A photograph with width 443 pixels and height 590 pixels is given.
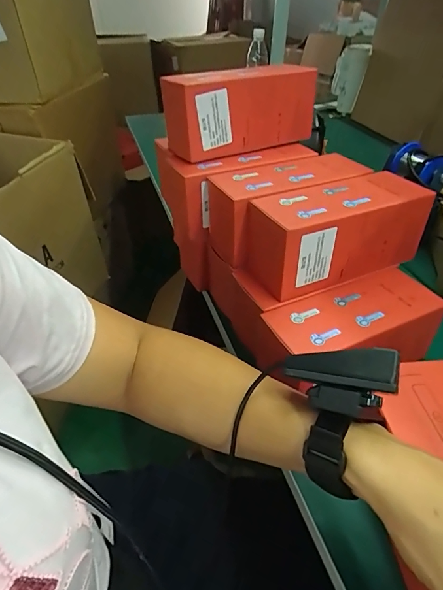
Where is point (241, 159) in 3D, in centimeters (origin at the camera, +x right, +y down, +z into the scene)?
(2.5, -17.0, 46.9)

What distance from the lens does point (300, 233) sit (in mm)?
352

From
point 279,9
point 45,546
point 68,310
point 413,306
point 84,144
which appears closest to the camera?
point 45,546

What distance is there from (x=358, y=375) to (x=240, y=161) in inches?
12.85

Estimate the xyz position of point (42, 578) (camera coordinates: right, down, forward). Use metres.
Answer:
(-0.085, 0.135, 0.182)

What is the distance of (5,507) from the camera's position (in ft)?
0.580

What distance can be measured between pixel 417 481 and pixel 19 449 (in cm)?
21.5

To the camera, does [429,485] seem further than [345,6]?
No

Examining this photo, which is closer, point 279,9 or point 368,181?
point 368,181

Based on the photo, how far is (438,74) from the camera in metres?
1.056

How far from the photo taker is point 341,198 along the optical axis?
396mm

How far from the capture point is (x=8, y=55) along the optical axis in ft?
3.011

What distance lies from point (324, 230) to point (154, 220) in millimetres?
1265

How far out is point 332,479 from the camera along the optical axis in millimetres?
233

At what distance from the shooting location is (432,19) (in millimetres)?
896

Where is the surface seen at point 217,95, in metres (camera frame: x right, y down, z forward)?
(-0.004, -0.229, 0.432)

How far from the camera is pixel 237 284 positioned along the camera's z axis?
0.428 metres

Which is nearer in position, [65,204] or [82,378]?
[82,378]

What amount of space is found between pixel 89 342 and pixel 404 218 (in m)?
0.331

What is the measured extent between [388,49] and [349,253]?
3.584ft

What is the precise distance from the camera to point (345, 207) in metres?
0.378

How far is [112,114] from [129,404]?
1548 mm

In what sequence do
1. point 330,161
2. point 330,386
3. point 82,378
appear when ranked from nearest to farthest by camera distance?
point 330,386 → point 82,378 → point 330,161
